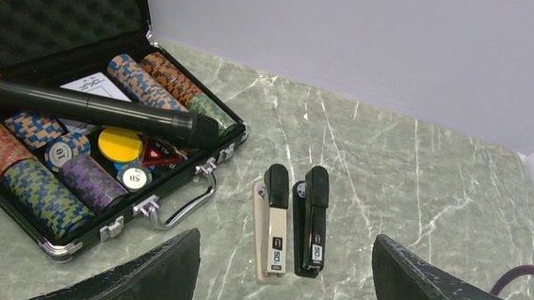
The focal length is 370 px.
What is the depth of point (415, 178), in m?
0.698
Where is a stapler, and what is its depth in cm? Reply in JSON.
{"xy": [270, 191], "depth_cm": 46.9}
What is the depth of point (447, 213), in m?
0.683
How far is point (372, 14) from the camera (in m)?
0.604
